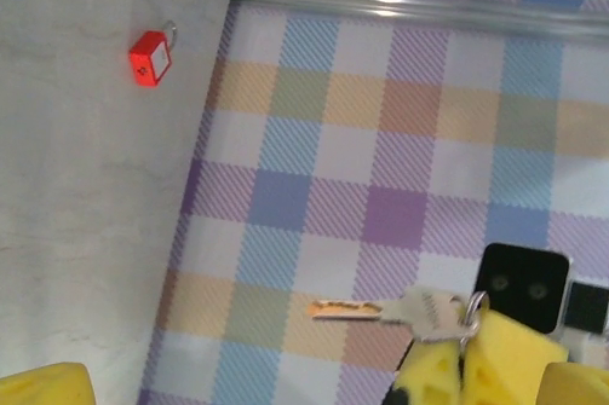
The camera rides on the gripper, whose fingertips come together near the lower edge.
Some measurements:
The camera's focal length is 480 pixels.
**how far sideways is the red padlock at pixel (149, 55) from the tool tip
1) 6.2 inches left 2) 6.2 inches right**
1

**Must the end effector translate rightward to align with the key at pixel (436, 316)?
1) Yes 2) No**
1

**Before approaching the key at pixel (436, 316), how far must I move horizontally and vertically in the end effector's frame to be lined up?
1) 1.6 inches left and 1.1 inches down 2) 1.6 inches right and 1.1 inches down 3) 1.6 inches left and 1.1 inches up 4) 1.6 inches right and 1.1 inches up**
2

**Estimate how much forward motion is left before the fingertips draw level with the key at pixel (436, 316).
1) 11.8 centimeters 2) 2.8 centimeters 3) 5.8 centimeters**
3

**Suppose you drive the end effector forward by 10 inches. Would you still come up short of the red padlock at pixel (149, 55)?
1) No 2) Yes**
2

